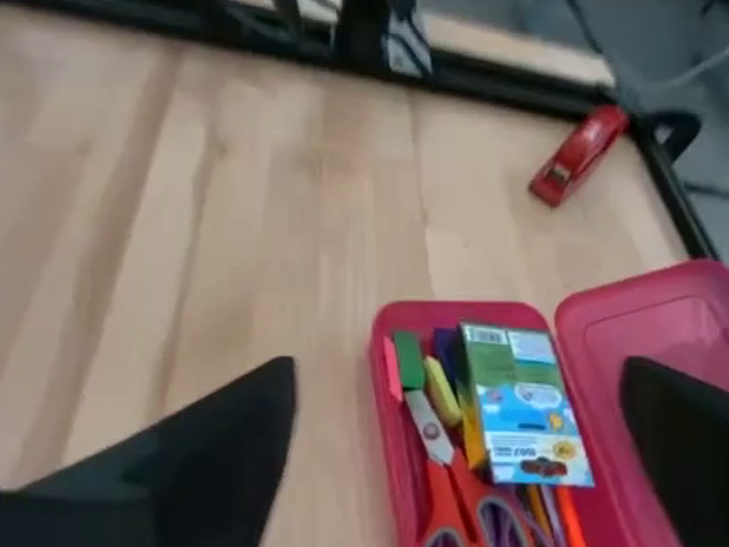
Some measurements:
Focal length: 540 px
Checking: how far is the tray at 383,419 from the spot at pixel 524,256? 223 mm
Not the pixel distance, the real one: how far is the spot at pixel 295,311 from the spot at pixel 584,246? 300 mm
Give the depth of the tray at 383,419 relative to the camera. 360 mm
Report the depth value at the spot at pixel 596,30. 2879 mm
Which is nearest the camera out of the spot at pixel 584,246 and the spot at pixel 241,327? The spot at pixel 241,327
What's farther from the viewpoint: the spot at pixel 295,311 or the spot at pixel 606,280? The spot at pixel 606,280
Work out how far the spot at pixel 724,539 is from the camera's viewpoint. 72 mm
